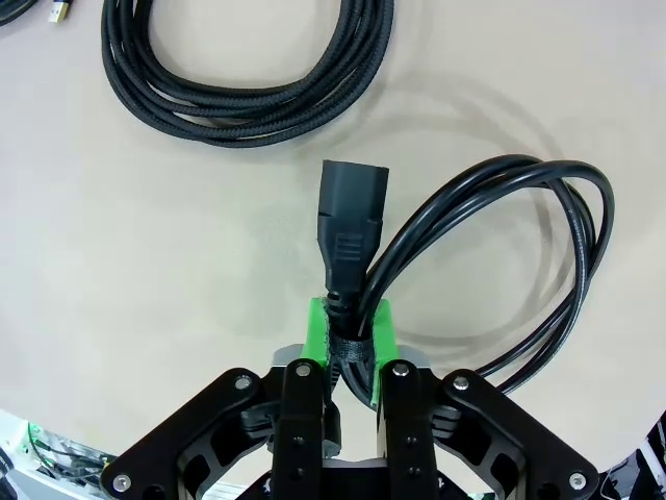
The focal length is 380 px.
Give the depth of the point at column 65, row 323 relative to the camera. Depth: 23.0 cm.
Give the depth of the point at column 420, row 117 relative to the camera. Depth: 16.2 cm.
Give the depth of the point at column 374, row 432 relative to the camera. Depth: 25.9 cm.
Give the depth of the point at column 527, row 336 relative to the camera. Depth: 21.5 cm.
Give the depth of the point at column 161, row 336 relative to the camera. Depth: 22.8 cm.
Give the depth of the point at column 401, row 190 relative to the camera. Depth: 17.9 cm.
